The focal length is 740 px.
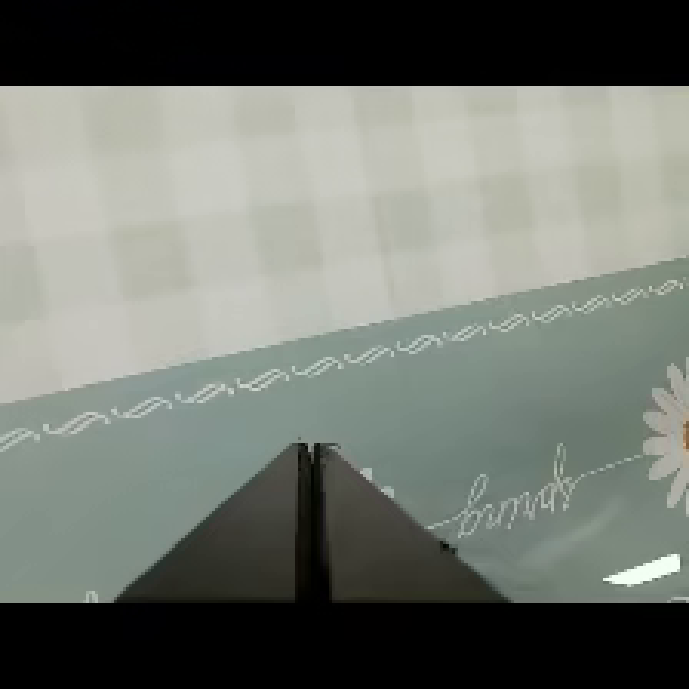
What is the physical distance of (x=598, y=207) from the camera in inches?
20.05

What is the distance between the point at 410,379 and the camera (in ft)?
1.503

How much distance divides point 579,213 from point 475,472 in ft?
0.625

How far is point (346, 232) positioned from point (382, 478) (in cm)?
15.1

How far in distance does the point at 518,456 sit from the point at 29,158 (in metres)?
0.345

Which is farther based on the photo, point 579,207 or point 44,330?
point 579,207

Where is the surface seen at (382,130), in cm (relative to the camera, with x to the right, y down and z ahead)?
(3.7, -13.6, 44.6)

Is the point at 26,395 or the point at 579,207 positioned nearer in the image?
the point at 26,395

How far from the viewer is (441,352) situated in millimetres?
466

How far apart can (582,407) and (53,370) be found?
345mm

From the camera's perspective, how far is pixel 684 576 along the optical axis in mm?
549

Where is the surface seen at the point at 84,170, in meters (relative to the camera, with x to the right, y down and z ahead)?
(-0.122, -0.096, 0.382)

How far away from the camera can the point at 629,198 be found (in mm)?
520

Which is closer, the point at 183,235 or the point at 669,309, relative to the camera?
the point at 183,235

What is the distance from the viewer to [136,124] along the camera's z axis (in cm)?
39.2

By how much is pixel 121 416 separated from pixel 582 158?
34.8 cm

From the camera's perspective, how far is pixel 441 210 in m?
0.463

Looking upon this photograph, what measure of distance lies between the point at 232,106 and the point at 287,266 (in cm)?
9.4

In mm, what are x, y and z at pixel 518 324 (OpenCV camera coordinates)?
(130, -21, 488)

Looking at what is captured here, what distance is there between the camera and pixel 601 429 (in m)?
0.517

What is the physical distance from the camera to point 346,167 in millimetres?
438
